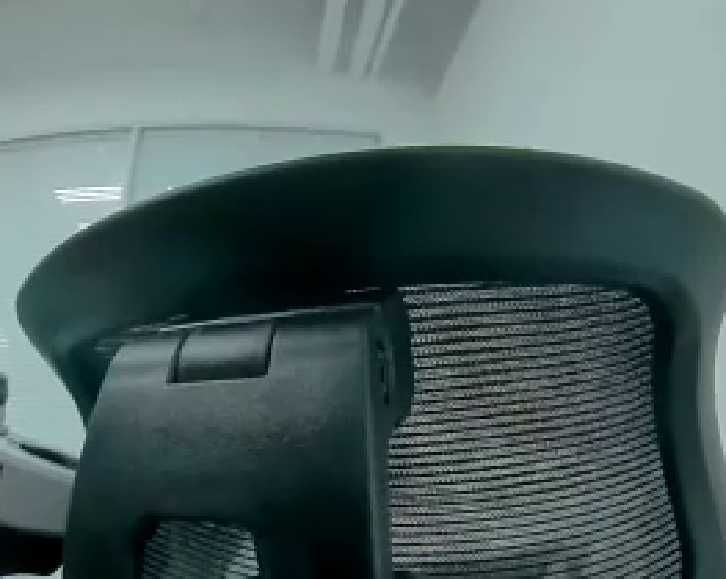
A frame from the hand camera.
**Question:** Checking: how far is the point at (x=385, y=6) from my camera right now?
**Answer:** It's 1.64 meters away.

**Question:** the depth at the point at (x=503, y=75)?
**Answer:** Estimated at 1.35 meters.

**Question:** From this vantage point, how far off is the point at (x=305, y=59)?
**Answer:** It's about 1.96 meters away.

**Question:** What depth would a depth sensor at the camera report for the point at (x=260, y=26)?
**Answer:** About 1.97 meters.

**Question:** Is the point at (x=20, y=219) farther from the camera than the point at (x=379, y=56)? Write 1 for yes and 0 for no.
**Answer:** 0

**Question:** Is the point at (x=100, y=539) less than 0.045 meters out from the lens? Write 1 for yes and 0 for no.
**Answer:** 0

